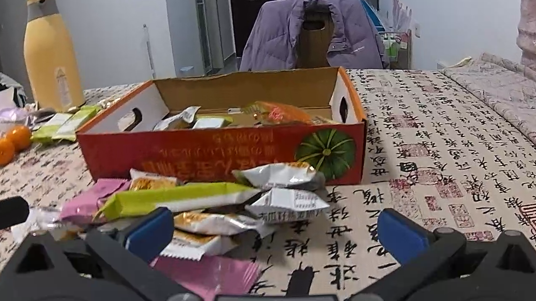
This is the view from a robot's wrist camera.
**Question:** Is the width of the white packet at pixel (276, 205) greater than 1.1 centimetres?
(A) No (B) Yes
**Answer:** B

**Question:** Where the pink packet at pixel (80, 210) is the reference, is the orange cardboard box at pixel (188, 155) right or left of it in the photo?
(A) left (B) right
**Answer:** B

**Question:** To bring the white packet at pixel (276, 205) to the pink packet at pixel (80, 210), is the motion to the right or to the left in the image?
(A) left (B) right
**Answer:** A

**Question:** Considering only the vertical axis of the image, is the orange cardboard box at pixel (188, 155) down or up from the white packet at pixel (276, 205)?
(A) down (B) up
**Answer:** B

